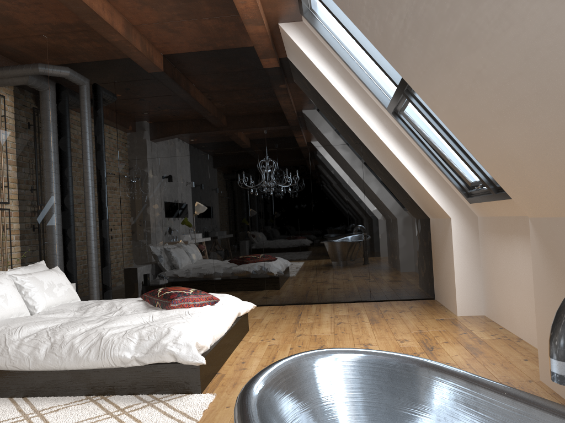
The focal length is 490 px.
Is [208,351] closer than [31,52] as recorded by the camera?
Yes

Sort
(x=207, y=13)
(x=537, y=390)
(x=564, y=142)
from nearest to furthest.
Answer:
(x=564, y=142) → (x=537, y=390) → (x=207, y=13)

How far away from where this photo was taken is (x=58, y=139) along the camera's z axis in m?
6.60

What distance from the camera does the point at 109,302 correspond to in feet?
14.4

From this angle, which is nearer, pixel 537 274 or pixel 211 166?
pixel 537 274

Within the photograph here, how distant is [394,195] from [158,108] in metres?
3.28

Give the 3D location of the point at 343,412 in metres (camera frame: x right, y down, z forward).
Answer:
(0.20, 0.66, 1.61)

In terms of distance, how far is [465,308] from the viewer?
16.3 feet

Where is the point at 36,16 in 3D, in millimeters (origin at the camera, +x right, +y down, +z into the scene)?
(-2590, -2050, 5144)

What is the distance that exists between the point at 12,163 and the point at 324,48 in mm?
3407

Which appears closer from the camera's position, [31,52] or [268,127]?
[31,52]

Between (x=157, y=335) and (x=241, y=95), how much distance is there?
3931mm

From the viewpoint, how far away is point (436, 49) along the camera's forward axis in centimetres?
239

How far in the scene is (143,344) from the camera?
3.16 meters

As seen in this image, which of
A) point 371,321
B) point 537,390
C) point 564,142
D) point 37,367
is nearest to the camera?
point 564,142

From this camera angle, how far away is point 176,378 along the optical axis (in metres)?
3.10

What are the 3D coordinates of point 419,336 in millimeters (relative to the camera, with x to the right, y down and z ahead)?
(1185, 1085, 4228)

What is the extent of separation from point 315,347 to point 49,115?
4.04 m

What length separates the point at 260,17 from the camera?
4.78 meters

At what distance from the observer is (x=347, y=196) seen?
6.20 metres

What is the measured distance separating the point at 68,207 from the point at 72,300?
2236 millimetres

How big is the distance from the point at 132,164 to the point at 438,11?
5.14m

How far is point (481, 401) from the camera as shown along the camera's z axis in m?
1.40
